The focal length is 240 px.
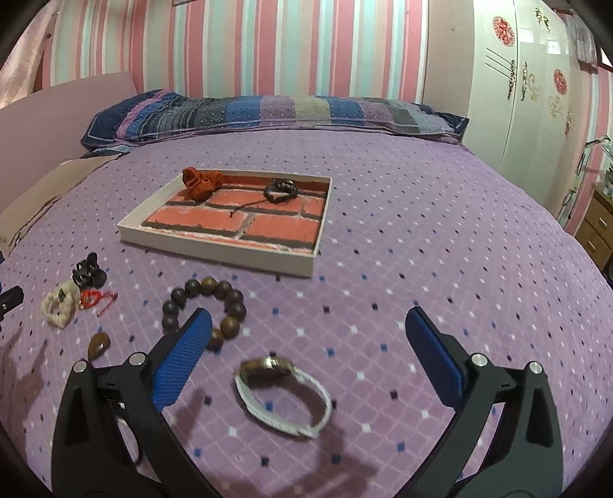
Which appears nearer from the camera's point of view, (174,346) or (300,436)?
(174,346)

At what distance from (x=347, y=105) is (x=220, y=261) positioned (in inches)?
41.07

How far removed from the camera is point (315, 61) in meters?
1.286

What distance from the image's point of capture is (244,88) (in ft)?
4.539

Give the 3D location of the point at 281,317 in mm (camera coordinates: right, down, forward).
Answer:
(-24, 75, 234)

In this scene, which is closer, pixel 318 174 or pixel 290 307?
pixel 290 307

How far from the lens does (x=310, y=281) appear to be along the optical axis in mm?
279

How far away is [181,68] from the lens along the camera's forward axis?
1211 mm

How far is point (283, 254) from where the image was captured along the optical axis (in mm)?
272

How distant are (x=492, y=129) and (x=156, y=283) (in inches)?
67.53

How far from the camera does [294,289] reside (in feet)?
0.880

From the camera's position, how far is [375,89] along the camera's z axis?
55.76 inches

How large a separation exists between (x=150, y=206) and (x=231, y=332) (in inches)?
12.90

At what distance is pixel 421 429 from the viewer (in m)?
0.134

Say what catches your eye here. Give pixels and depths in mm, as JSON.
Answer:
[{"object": "bed", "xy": [402, 237], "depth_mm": 358}, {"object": "watch", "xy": [285, 394], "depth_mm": 168}]

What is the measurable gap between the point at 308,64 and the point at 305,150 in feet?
3.691

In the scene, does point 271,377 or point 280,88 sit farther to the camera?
point 280,88

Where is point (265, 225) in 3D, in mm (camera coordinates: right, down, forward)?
(-63, -29, 369)
